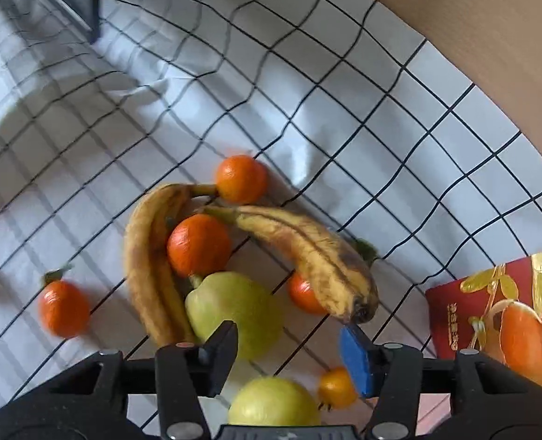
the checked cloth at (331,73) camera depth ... 26cm
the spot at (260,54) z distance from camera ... 26cm
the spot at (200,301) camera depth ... 23cm
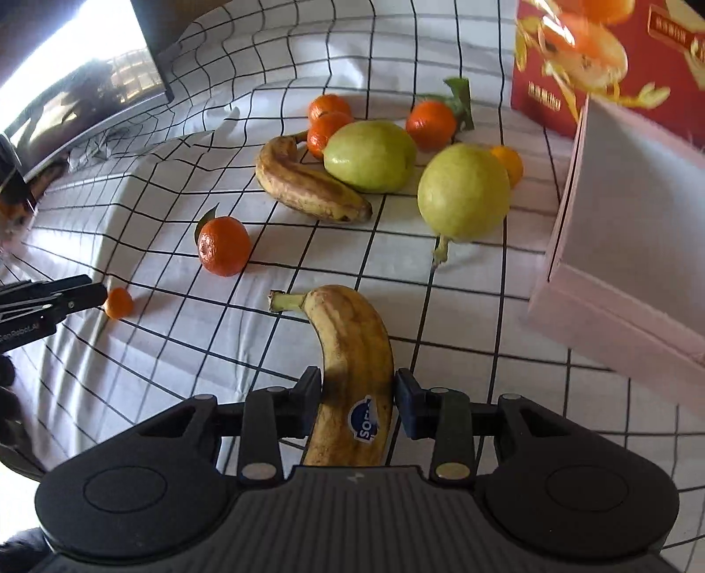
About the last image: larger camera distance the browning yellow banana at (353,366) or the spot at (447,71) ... the spot at (447,71)
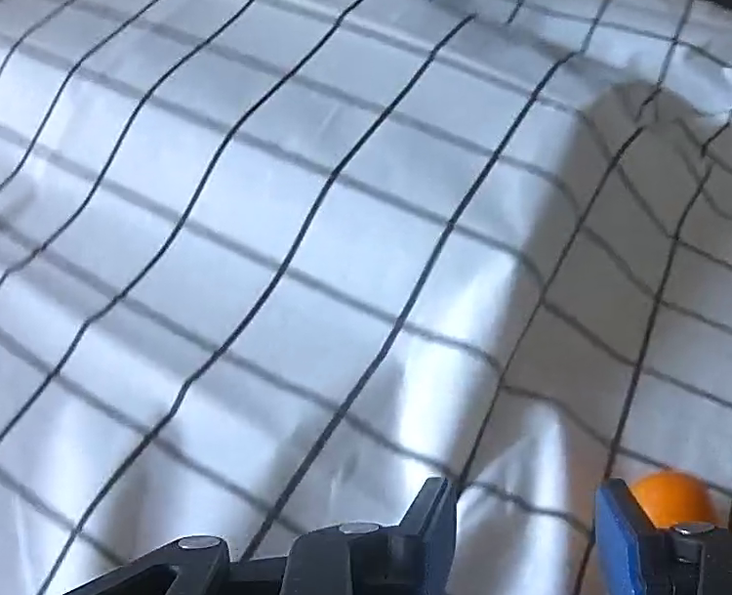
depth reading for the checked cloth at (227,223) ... 26cm
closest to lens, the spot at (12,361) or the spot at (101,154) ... the spot at (12,361)
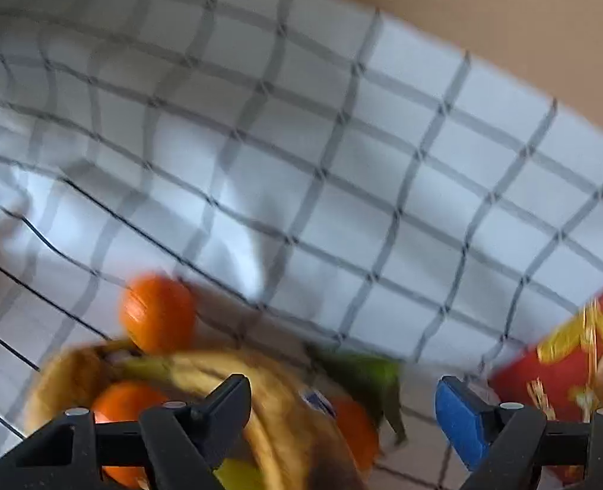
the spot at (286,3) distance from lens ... 20cm
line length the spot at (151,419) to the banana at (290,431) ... 10cm
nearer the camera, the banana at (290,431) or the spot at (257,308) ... the banana at (290,431)
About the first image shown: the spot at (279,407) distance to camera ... 20cm
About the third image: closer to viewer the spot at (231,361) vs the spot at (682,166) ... the spot at (231,361)
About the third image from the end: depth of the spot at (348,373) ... 14cm
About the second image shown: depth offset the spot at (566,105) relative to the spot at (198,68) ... -11cm
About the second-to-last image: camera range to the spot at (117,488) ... 20cm
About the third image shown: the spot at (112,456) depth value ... 21cm
